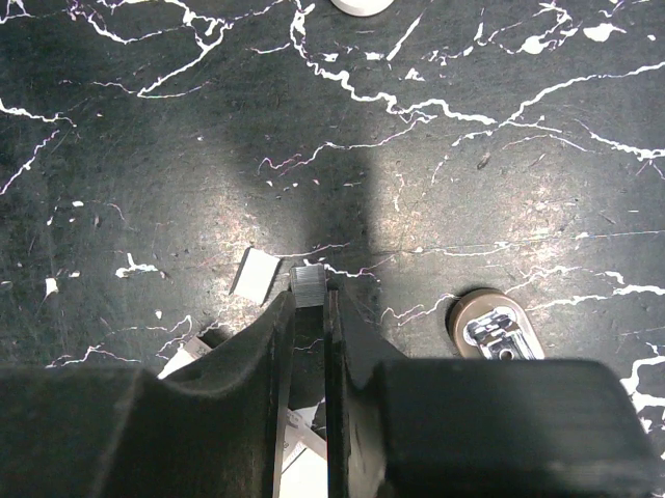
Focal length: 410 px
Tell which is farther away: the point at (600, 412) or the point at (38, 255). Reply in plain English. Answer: My answer is the point at (38, 255).
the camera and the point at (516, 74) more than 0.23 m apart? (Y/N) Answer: N
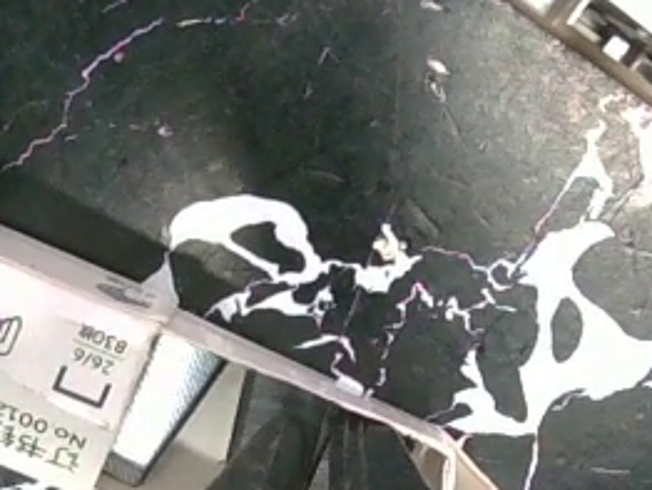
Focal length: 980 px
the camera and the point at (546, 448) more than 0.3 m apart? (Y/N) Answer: N
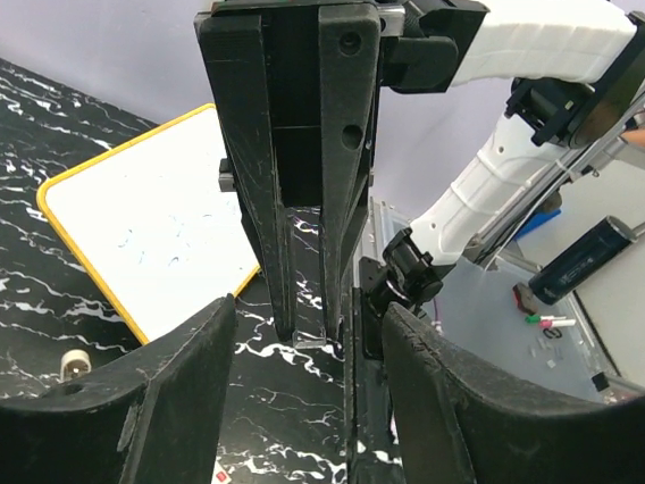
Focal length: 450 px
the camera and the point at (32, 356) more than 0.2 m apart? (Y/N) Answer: Y
